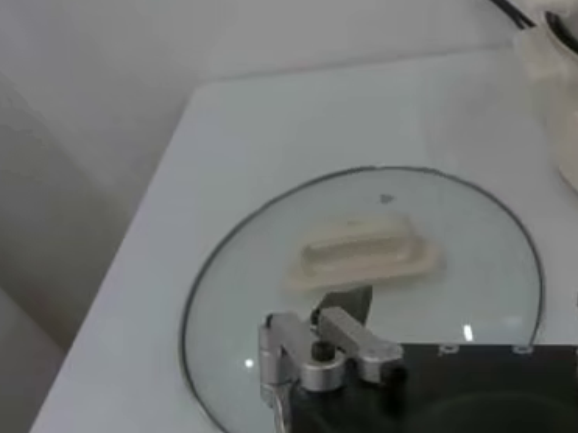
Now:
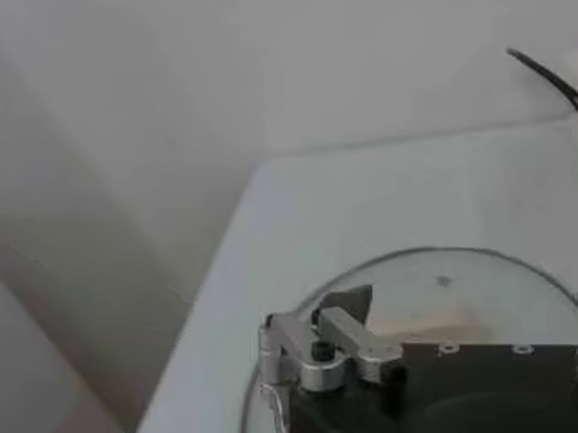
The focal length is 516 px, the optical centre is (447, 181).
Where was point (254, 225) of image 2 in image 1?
[190, 146]
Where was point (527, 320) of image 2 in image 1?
[466, 233]
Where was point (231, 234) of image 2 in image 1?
[165, 155]
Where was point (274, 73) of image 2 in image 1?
out of view
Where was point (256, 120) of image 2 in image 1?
[188, 38]
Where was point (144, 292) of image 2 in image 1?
[74, 221]
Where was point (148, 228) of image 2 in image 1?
[75, 153]
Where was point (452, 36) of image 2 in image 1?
out of view
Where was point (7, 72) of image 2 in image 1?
out of view
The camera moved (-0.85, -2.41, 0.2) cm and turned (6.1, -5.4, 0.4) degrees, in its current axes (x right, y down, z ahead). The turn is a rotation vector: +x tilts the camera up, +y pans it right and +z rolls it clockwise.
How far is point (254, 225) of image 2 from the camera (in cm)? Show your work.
Match in image 1: (190, 146)
Lens distortion: small
Corrected for the turn = (190, 146) rotated by (-6.1, 5.4, -0.4) degrees = (248, 203)
Shift in y = 203 - 225 = -22 px
Pixels from centre = 203 - 181 = 22 px
Depth = (focal length * move down - pixels from centre * move ahead) / shift = (516 * (-2.41) - 22 * 0.2) / (-22) = (-1243.56 - 4.4) / (-22) = -1247.96 / (-22) = 56.7 cm
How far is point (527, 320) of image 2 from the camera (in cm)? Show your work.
Match in image 1: (466, 233)
Lens distortion: small
Corrected for the turn = (466, 233) rotated by (-6.1, 5.4, -0.4) degrees = (516, 290)
Shift in y = 290 - 320 = -30 px
Pixels from centre = 290 - 181 = 109 px
Depth = (focal length * move down - pixels from centre * move ahead) / shift = (516 * (-2.41) - 109 * 0.2) / (-30) = (-1243.56 - 21.8) / (-30) = -1265.36 / (-30) = 42.2 cm
